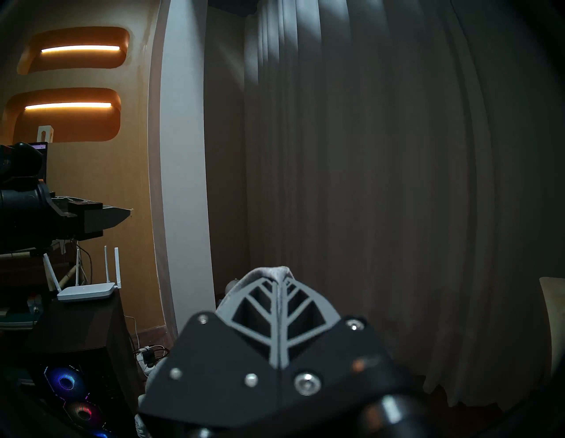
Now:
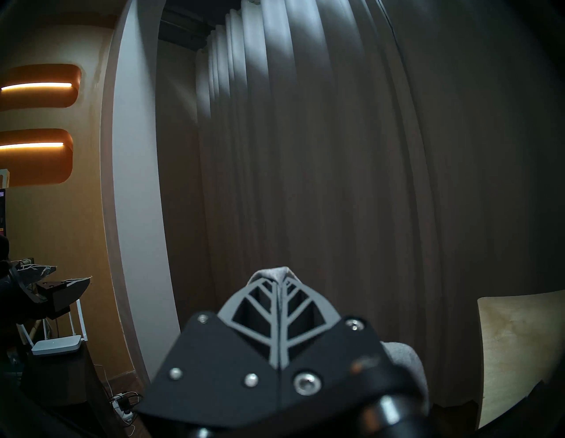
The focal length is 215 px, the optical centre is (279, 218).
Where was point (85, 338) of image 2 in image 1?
[118, 286]
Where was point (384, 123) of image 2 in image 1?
[446, 89]
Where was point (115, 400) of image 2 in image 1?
[140, 353]
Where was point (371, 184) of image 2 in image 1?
[428, 156]
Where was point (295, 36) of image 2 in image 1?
[351, 1]
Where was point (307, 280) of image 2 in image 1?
[345, 255]
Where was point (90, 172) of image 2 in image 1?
[138, 131]
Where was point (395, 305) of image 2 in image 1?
[438, 291]
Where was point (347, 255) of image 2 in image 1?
[393, 232]
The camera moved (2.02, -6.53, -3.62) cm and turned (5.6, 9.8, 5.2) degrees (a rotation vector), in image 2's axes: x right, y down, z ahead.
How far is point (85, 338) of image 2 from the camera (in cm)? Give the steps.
Same point in image 1: (118, 286)
Lens distortion: too large to triangulate
Depth ≈ 62.6 cm
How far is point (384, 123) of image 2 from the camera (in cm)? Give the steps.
Same point in image 1: (446, 89)
Lens distortion: too large to triangulate
Depth ≈ 90.0 cm
